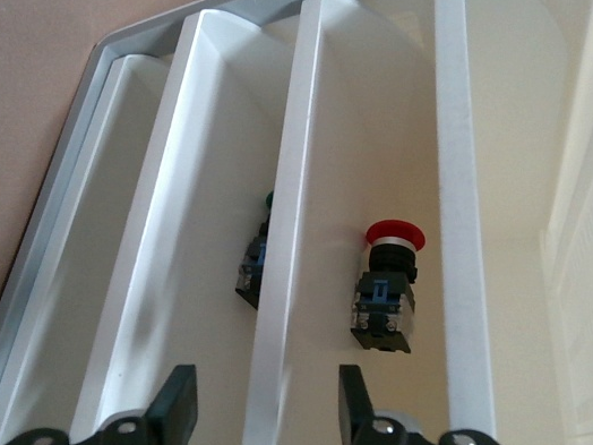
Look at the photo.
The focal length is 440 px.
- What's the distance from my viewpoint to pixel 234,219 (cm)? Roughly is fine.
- Its depth is about 27 cm.
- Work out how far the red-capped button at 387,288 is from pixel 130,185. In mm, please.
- ~160 mm
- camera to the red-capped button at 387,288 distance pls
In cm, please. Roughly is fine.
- The depth is 26 cm.
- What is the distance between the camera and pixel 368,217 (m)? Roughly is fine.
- Maybe 0.30 m.
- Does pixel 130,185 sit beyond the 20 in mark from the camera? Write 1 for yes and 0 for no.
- 0
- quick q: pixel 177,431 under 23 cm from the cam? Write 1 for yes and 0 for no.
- 1
